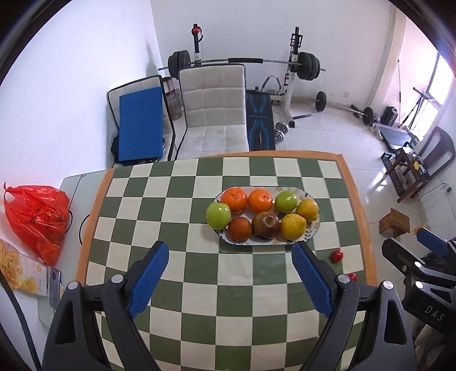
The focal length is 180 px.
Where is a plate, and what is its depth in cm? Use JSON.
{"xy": [312, 227], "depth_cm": 40.0}
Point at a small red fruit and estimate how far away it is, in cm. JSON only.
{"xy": [336, 255], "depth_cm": 35.6}
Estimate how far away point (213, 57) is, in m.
1.528
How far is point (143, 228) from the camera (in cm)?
43.5
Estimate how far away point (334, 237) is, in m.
0.401
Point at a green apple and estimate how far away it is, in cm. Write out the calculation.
Location: (217, 213)
Edges: (218, 202), (218, 229)
Span in pixels = 229 - 202 = 27 px
Real span ≈ 5.9 cm
Depth = focal length * real span / span in pixels = 180 * 5.9 / 27 = 39.3 cm
